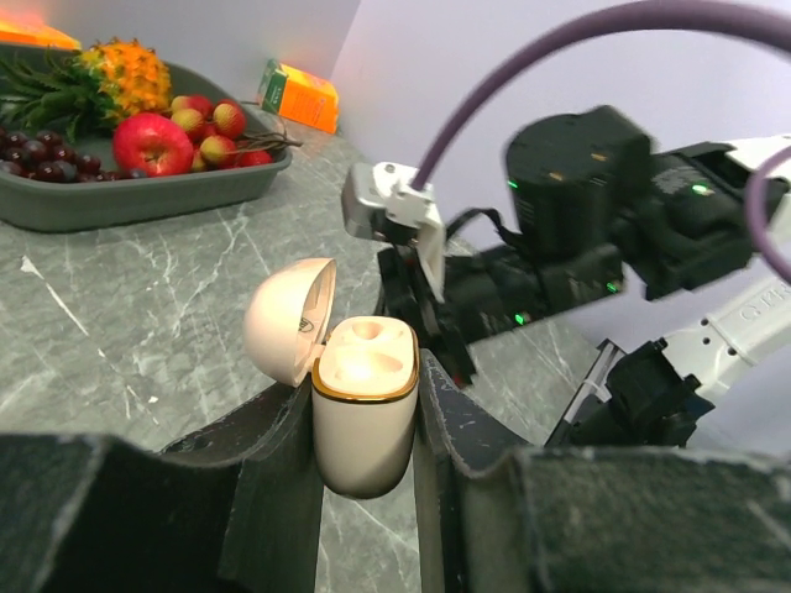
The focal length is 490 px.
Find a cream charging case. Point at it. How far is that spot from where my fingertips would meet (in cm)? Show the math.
Where the fingertips would meet: at (374, 357), depth: about 14.9 cm
Cream charging case: at (363, 371), depth: about 10.6 cm
Ahead = object depth - fingertip depth = 10.6 - 14.9 = -4.3 cm
Right of the fingertips: about -0.1 cm
Down from the fingertips: about -0.2 cm
Straight-line distance = sqrt(ahead^2 + right^2 + down^2) = sqrt((-4.3)^2 + (-0.1)^2 + (-0.2)^2) = 4.3 cm
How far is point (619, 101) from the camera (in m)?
0.68
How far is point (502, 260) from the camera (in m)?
0.30
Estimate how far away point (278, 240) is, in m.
0.58
